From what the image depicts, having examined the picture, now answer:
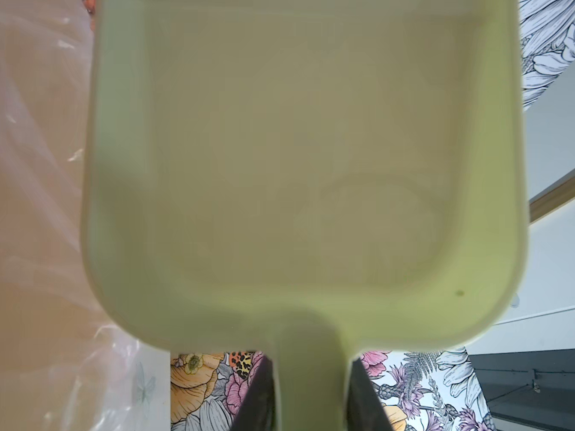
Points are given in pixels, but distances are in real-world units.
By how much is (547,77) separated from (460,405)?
903 millimetres

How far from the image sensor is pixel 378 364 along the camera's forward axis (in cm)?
93.7

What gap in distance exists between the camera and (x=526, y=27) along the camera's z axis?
1.327 feet

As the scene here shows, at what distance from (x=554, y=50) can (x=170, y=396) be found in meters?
1.206

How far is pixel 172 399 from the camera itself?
91.4cm

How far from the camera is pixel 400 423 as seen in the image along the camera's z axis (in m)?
0.882

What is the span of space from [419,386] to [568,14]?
953 mm

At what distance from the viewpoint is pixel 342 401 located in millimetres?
79

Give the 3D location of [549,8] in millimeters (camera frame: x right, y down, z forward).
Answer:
(387, -286, 381)

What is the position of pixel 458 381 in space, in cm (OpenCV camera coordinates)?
(56.3, 50.7, 92.1)

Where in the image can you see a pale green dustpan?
[307,154]

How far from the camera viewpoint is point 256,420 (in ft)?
0.239

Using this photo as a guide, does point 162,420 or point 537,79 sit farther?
point 162,420

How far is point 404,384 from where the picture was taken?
36.11 inches

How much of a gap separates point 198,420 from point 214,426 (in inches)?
1.94

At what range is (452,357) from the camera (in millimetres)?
944
